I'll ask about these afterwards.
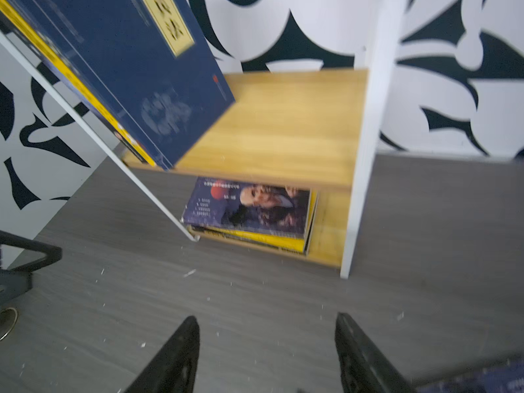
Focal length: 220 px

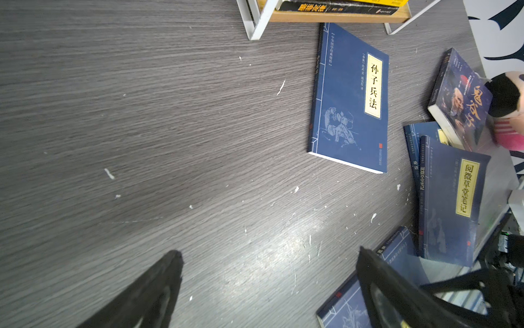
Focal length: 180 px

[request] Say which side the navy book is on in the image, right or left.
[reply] Right
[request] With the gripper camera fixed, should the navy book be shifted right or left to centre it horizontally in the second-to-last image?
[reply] Right
